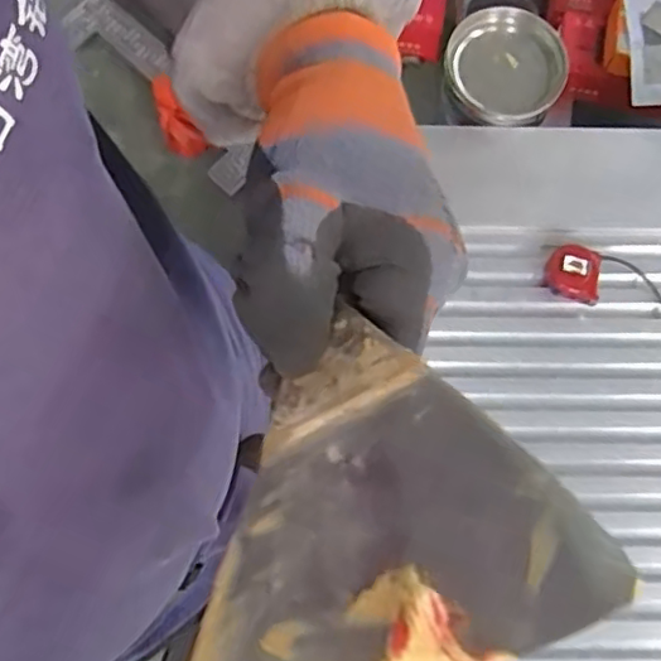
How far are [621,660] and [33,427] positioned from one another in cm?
77.5

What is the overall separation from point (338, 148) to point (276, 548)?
132 millimetres

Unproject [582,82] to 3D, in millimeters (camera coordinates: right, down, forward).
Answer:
(494, -486, 1370)

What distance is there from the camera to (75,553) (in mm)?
274

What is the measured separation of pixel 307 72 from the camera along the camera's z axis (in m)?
0.259

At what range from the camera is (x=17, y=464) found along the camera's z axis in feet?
0.775

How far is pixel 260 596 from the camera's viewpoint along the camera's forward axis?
0.190m

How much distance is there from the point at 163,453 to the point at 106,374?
0.173 feet

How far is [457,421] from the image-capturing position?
0.188 m

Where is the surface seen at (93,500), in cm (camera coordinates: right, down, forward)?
(-8.4, 6.0, 27.1)

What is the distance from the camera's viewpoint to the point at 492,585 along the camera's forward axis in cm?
15.1

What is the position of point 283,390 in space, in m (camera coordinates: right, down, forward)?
(-0.014, 0.019, 0.239)

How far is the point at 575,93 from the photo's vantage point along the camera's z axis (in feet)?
4.558

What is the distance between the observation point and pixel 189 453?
31.8cm

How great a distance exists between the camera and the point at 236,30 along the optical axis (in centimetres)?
27.2
